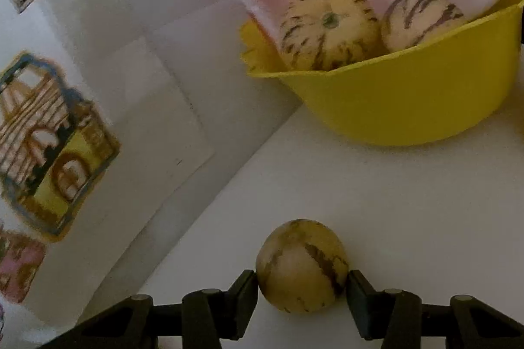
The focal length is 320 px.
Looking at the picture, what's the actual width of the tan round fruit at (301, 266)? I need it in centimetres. Approx. 3.9 centimetres.
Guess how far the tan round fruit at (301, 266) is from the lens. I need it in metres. Approx. 0.129 metres.
